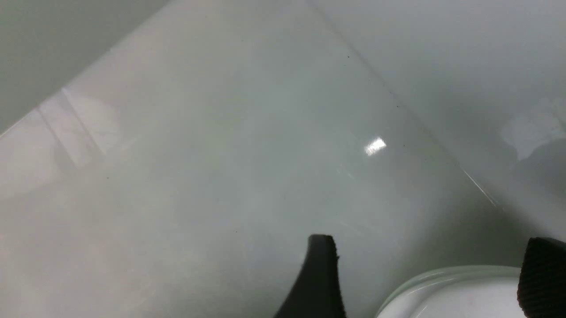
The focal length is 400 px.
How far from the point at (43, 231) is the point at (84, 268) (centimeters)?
3.8 cm

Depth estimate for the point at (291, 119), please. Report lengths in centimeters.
25.1 cm

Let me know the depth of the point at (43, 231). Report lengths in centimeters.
25.8 cm

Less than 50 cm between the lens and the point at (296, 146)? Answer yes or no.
yes

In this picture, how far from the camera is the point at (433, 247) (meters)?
0.222 m

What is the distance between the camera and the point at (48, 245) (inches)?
10.1 in

